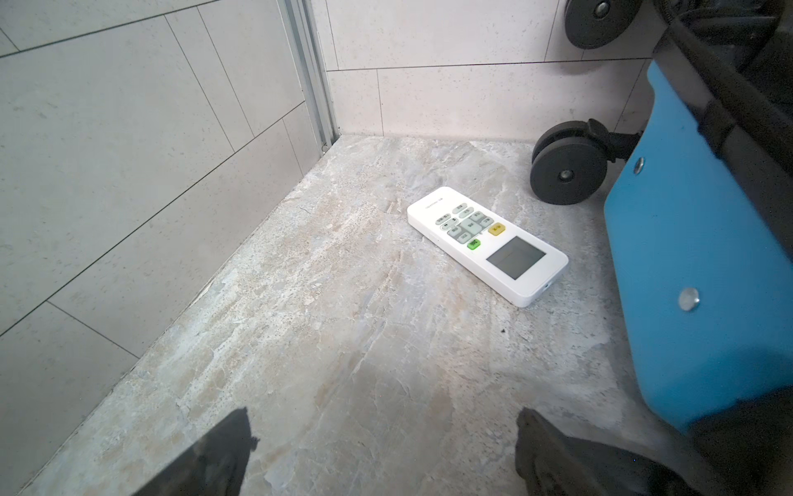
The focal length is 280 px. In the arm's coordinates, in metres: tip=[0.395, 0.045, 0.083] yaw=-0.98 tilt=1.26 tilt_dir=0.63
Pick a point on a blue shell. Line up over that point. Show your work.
Blue shell: pixel (687, 257)
Spot straight below the gripper: (401, 470)
Gap right in the picture: about 0.132 m
Gap up in the picture: about 0.053 m
Picture right, in the arm's axes = (cos(yaw), sin(yaw)) = (cos(-0.98), sin(-0.98)) = (0.557, -0.830)
Picture up, in the arm's axes = (-sin(yaw), cos(yaw)) = (0.830, 0.557)
Move = gap right * picture right + gap up * picture up = 0.132 * (0.557, -0.830) + 0.053 * (0.830, 0.557) = (0.118, -0.080) m
Target = tip + move = (0.395, 0.045) + (0.118, -0.080) = (0.513, -0.035) m
Length of the move = sqrt(0.118^2 + (-0.080)^2) = 0.143 m
Lined up already (within 0.02 m)? 0.143 >= 0.02, so no
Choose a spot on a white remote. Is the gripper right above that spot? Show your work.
White remote: pixel (486, 245)
Spot straight below the gripper: (401, 470)
Gap right in the picture: about 0.077 m
Gap up in the picture: about 0.134 m
Picture right, in the arm's axes = (cos(yaw), sin(yaw)) = (cos(-0.98), sin(-0.98)) = (0.557, -0.830)
Picture up, in the arm's axes = (-sin(yaw), cos(yaw)) = (0.830, 0.557)
Move = gap right * picture right + gap up * picture up = 0.077 * (0.557, -0.830) + 0.134 * (0.830, 0.557) = (0.154, 0.011) m
Target = tip + move = (0.395, 0.045) + (0.154, 0.011) = (0.549, 0.056) m
Length of the move = sqrt(0.154^2 + 0.011^2) = 0.154 m
Lined up (within 0.02 m)? 0.154 >= 0.02, so no
